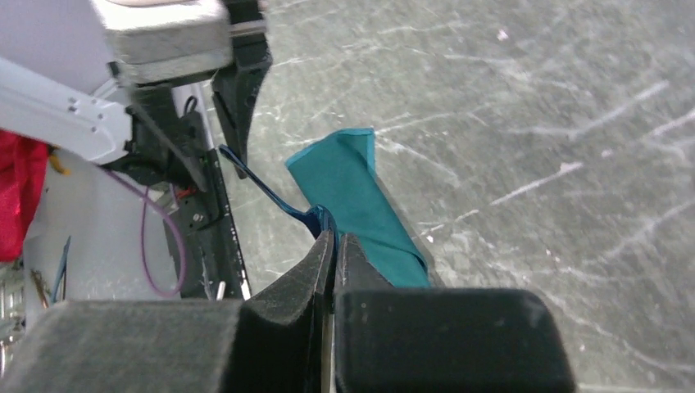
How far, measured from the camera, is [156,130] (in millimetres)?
216

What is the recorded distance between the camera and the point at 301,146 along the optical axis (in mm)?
505

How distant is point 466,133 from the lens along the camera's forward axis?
418 mm

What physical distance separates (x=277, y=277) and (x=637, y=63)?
482 millimetres

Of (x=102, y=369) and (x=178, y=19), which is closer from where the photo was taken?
(x=102, y=369)

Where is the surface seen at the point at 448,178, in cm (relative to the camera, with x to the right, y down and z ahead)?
(11.1, -2.0, 41.7)

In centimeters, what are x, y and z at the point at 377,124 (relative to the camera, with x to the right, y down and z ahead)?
(3.1, -9.3, 46.5)

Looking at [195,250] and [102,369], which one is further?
[195,250]

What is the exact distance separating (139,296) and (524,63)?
2.110 ft

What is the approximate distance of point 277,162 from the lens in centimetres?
51.5

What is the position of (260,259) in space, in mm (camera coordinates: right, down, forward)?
(-130, 91, 494)

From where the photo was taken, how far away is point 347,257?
110 millimetres

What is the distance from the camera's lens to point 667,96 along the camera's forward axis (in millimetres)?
349

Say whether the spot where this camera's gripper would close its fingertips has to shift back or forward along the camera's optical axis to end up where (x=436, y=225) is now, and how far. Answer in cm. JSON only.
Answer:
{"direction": "forward", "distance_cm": 26.3}

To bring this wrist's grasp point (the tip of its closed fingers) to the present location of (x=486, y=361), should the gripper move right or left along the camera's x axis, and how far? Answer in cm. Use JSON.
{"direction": "right", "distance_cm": 1.7}

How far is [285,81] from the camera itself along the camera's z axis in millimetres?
538

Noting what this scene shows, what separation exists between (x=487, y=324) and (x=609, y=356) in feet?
1.305

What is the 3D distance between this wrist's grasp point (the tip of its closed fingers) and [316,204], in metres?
0.299

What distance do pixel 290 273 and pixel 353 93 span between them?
0.424m

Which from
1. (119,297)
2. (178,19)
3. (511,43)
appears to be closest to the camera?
(178,19)

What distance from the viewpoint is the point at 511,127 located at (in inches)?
15.78

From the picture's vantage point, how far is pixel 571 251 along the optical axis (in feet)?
1.165

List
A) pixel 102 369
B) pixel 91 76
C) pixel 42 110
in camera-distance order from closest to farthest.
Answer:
pixel 102 369 < pixel 42 110 < pixel 91 76

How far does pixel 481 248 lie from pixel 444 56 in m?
0.242

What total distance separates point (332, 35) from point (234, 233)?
0.324 m

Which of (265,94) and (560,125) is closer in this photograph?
(560,125)

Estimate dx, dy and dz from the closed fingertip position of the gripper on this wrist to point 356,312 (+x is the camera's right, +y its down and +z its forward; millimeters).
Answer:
(6, -8, -116)
